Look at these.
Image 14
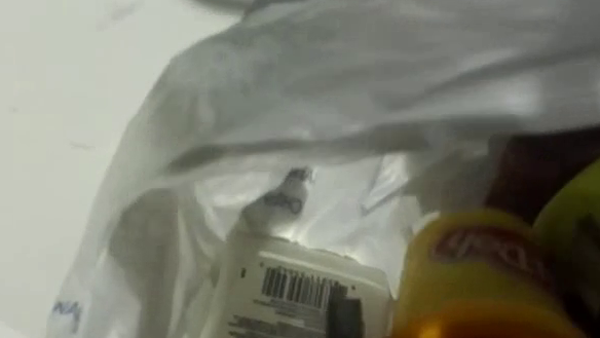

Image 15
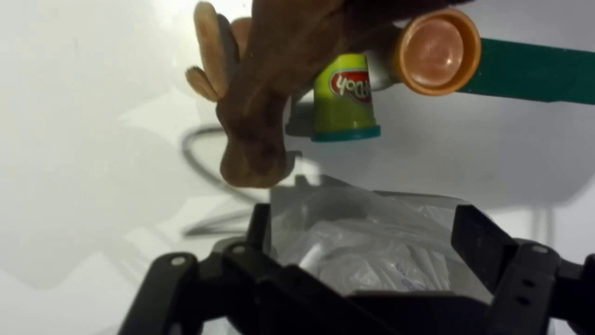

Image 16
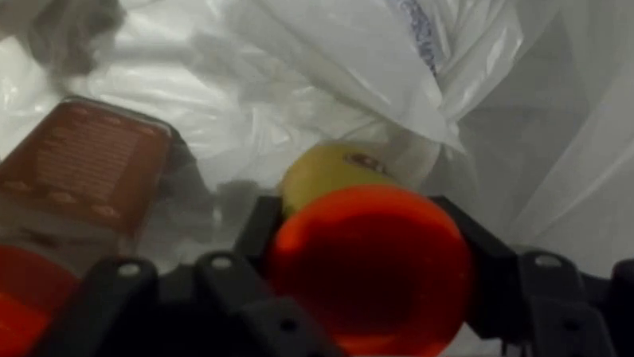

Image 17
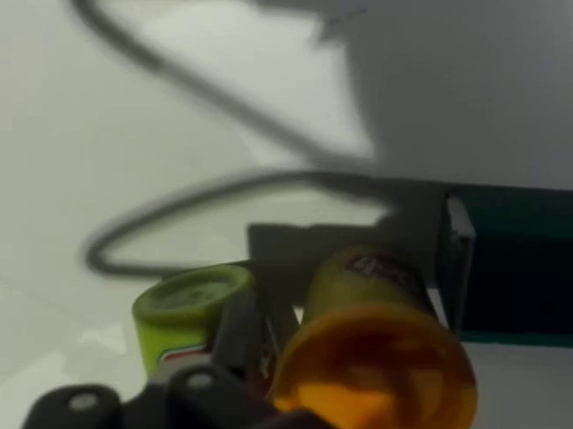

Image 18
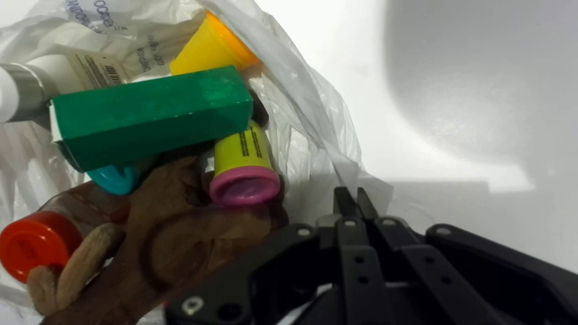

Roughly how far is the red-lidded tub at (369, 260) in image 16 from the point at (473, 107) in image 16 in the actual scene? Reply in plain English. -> distance from the red-lidded tub at (369, 260) in image 16 to the point at (473, 107) in image 16 is roughly 0.080 m
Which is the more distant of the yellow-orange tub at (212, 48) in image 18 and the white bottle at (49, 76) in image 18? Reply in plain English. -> Measured from the camera, the farther of the yellow-orange tub at (212, 48) in image 18 and the white bottle at (49, 76) in image 18 is the yellow-orange tub.
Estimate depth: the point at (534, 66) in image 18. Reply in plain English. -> The point at (534, 66) in image 18 has a depth from the camera of 0.259 m.
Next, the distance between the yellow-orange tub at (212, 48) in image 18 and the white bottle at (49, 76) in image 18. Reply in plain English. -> The yellow-orange tub at (212, 48) in image 18 and the white bottle at (49, 76) in image 18 are 0.096 m apart.
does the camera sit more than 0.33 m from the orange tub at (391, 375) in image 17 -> no
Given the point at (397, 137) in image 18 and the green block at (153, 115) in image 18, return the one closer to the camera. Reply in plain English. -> Of the point at (397, 137) in image 18 and the green block at (153, 115) in image 18, the lower depth value goes to the green block at (153, 115) in image 18.
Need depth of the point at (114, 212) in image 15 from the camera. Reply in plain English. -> Seen from the camera, the point at (114, 212) in image 15 lies at a depth of 0.288 m.
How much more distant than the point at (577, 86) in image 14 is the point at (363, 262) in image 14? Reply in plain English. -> The range offset of the point at (363, 262) in image 14 beyond the point at (577, 86) in image 14 is 0.091 m.
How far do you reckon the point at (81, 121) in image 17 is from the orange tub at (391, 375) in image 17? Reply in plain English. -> The distance of the point at (81, 121) in image 17 from the orange tub at (391, 375) in image 17 is about 0.116 m.
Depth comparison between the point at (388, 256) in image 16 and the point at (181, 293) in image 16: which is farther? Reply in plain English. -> Measured from the camera, the farther of the point at (388, 256) in image 16 and the point at (181, 293) in image 16 is the point at (388, 256) in image 16.
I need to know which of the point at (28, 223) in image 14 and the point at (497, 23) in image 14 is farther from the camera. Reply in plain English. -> When the point at (28, 223) in image 14 and the point at (497, 23) in image 14 are compared by camera distance, the farther is the point at (28, 223) in image 14.
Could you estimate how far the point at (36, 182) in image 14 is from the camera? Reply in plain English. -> The range from the camera to the point at (36, 182) in image 14 is 0.254 m.
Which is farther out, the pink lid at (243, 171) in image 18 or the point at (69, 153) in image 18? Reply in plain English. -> Comparing the point at (69, 153) in image 18 and the pink lid at (243, 171) in image 18, the more distant object is the pink lid at (243, 171) in image 18.
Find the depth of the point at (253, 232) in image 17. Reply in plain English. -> The range from the camera to the point at (253, 232) in image 17 is 0.209 m.
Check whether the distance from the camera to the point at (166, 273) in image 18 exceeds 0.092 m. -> yes
